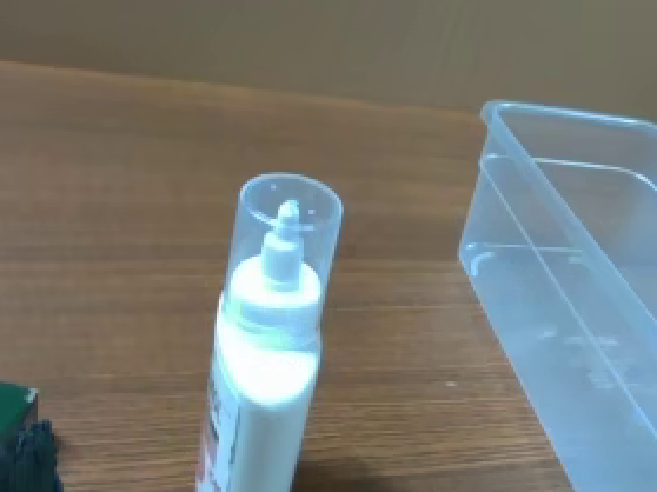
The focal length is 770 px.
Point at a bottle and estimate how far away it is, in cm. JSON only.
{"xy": [267, 347], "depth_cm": 21.5}
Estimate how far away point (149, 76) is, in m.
0.584
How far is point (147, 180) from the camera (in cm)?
46.2
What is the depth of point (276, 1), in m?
0.583
